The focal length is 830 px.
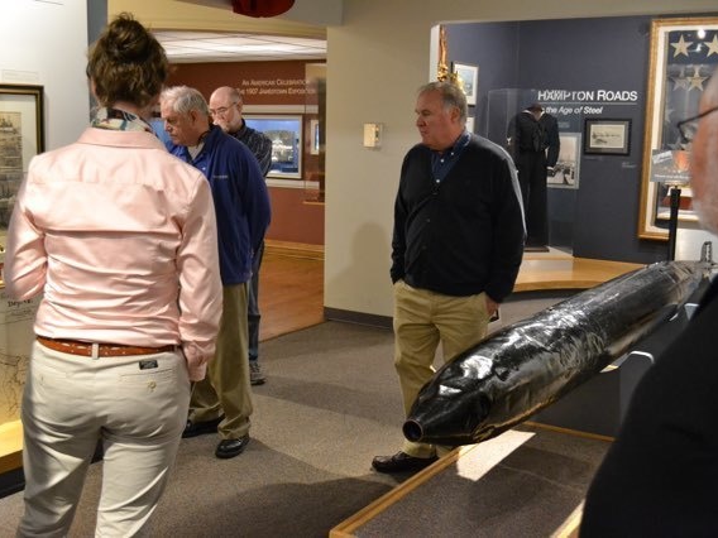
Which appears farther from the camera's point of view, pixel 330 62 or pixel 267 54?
pixel 267 54

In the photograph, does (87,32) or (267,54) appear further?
(267,54)

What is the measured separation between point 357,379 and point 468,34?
3988mm

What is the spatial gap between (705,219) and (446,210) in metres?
2.12

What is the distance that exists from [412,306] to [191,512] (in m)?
1.15

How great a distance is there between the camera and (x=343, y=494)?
331 cm

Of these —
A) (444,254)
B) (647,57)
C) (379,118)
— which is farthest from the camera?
(647,57)

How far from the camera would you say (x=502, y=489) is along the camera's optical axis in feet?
7.93

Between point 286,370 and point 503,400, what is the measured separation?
310 centimetres

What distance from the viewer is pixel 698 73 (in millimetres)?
7809

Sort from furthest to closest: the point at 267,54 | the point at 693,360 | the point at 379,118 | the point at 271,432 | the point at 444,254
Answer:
the point at 267,54 > the point at 379,118 > the point at 271,432 > the point at 444,254 > the point at 693,360

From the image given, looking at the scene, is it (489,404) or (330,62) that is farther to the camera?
(330,62)

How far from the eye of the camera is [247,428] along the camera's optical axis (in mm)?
3721

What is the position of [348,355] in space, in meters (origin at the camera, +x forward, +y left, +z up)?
(5.40, 0.07, -0.56)

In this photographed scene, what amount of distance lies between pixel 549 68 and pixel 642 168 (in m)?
1.43

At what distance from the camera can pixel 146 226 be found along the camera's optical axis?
1.87 meters

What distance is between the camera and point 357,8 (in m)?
5.94

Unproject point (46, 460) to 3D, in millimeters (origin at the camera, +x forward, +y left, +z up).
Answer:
(1925, 727, -445)

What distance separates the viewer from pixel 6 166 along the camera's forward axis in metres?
3.33

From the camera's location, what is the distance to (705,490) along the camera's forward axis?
87 centimetres

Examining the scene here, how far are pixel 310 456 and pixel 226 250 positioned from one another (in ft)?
3.30

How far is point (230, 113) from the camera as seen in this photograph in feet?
14.6

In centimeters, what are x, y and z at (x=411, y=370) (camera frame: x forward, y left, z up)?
(333, -21, -41)
